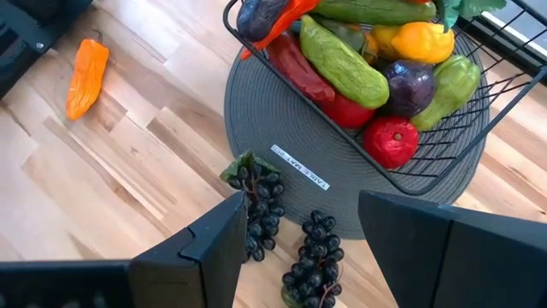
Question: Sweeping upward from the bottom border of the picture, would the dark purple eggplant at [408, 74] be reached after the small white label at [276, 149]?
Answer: yes

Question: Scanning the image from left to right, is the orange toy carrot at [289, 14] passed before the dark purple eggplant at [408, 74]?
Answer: yes

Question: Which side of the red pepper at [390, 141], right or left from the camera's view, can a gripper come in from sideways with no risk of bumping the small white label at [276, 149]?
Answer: right

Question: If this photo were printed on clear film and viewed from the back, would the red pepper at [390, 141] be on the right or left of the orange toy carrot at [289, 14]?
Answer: left

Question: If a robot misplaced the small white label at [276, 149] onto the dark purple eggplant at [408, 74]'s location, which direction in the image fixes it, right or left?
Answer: left

